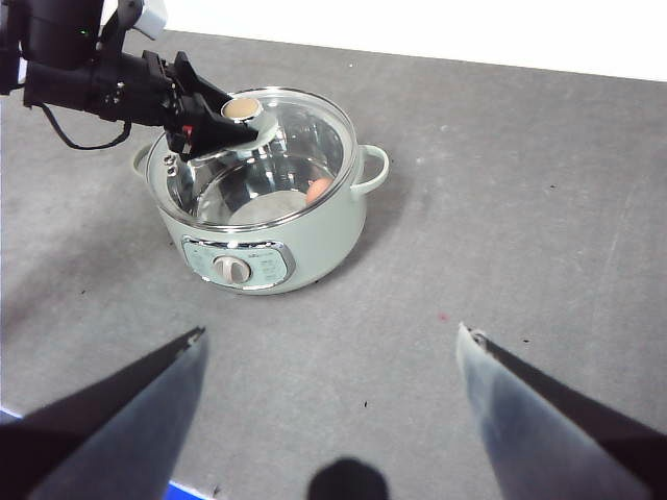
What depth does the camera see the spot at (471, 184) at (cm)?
Roughly 65.3cm.
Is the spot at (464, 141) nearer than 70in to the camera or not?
yes
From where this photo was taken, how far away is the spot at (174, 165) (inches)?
21.5in, roughly.
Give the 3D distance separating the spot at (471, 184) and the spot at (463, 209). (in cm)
Around 4.9cm.
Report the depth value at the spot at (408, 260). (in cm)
Estimated at 58.4cm.
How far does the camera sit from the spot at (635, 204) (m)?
Estimated at 0.604m.
